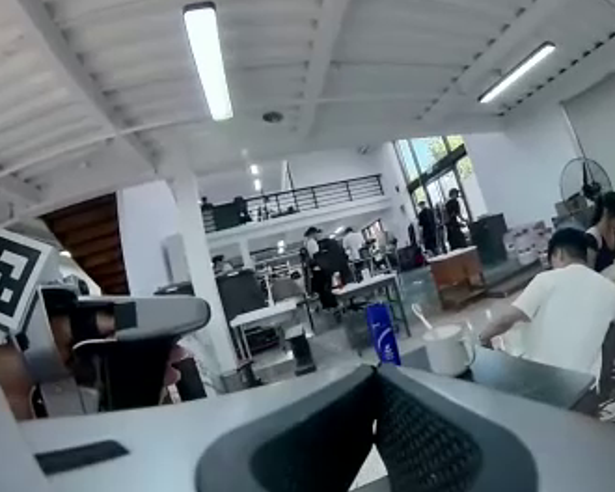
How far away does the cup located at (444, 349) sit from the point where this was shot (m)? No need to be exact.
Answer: 0.5m
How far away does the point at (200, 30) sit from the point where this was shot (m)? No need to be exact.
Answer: 1.4m
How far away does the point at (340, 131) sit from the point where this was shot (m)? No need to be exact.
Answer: 3.6m
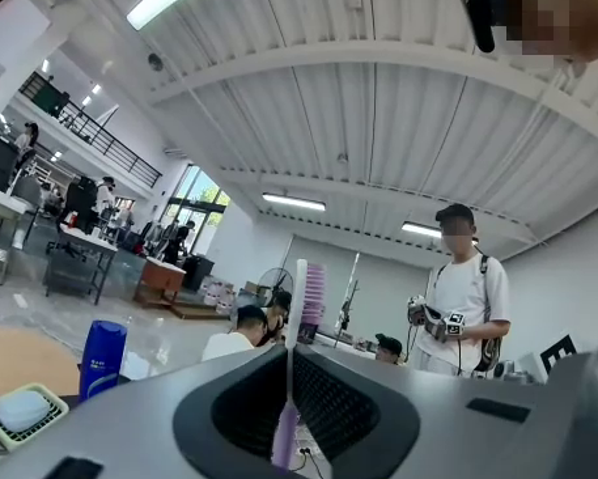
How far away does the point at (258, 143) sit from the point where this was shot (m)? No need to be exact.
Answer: 2.7m
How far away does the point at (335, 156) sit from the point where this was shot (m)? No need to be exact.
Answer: 2.5m
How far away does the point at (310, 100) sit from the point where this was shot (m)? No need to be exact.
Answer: 1.8m
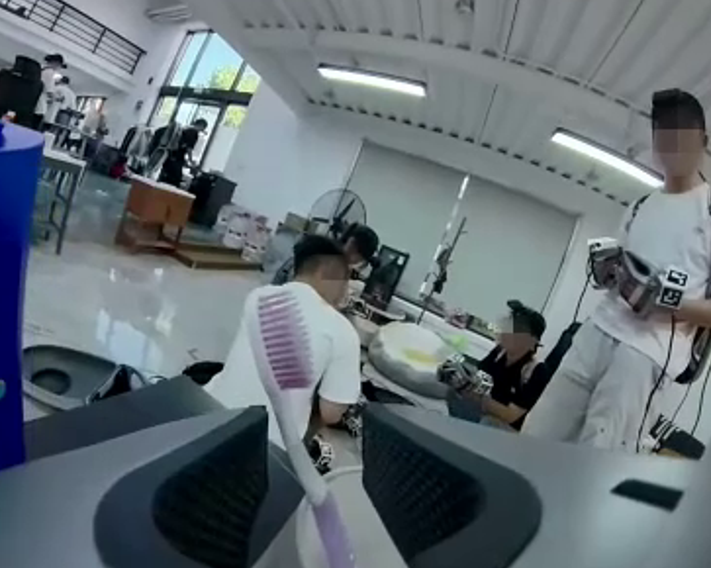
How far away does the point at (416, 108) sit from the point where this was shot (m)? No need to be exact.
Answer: 3.5m
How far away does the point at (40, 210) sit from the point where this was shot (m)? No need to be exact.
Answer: 1.6m
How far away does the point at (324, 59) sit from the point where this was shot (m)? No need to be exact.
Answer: 2.9m
